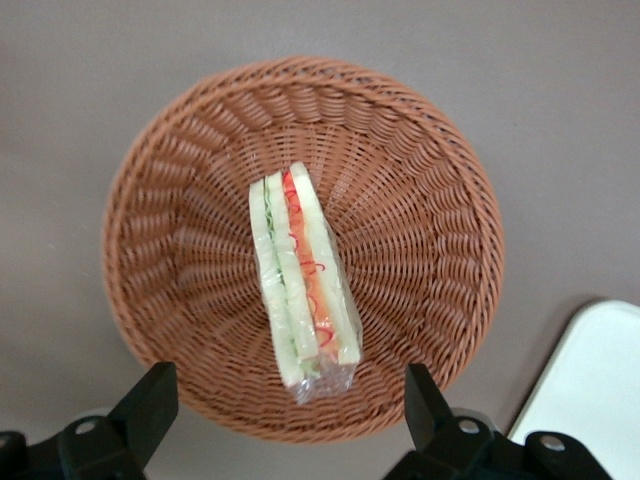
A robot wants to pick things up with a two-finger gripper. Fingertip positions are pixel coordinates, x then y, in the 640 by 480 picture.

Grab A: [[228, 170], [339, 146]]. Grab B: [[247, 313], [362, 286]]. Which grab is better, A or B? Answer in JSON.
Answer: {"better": "B", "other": "slips"}

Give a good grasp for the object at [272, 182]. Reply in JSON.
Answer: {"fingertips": [[245, 291], [354, 260]]}

